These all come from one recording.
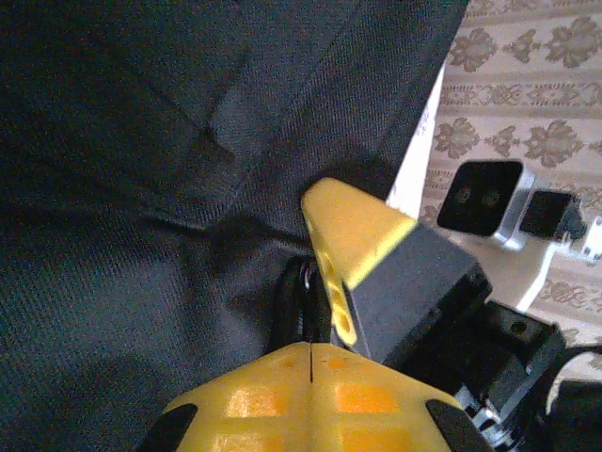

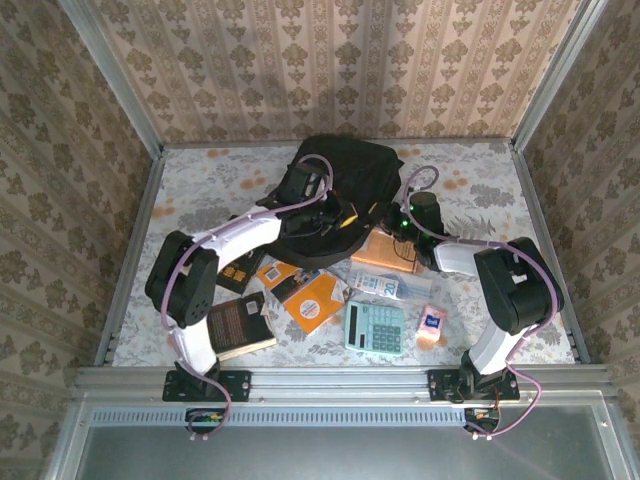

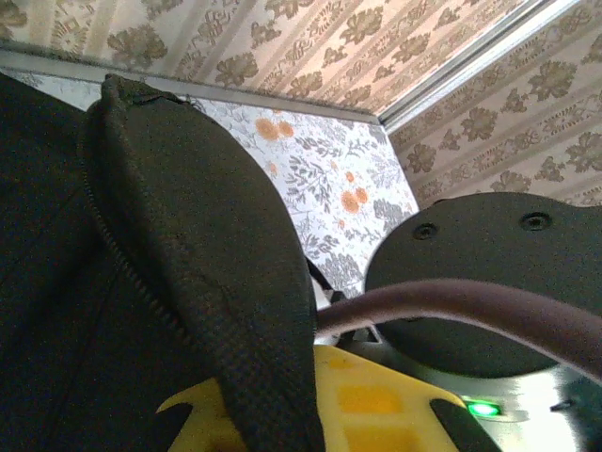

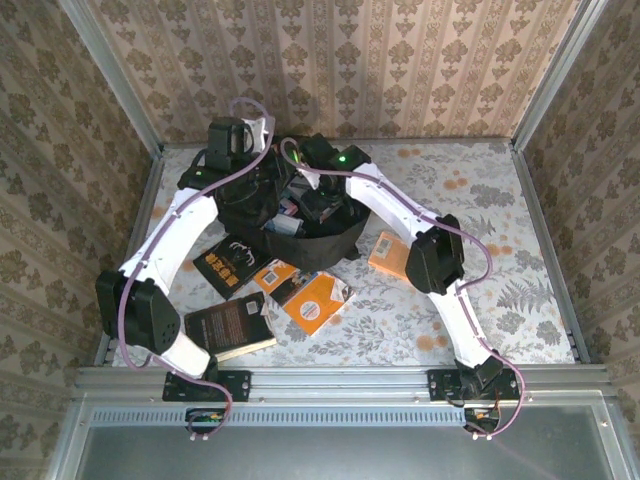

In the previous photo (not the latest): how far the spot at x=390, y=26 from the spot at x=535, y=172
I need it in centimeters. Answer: About 36.8 centimetres apart.
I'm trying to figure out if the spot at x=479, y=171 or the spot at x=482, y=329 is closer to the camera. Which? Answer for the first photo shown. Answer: I'd say the spot at x=482, y=329.
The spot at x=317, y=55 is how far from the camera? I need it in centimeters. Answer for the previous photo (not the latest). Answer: It's about 56.6 centimetres away.
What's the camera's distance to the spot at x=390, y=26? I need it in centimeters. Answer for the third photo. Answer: I'd estimate 56.0 centimetres.
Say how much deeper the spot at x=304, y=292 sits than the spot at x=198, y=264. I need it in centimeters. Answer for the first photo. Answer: 2.7 centimetres.
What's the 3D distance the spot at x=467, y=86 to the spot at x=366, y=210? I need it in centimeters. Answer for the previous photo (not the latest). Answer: Roughly 34.5 centimetres in a straight line.
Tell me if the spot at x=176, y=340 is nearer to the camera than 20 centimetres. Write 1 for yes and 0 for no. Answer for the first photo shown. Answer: 1
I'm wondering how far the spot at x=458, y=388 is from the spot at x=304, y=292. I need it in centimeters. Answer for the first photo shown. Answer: Estimated: 6.5 centimetres.
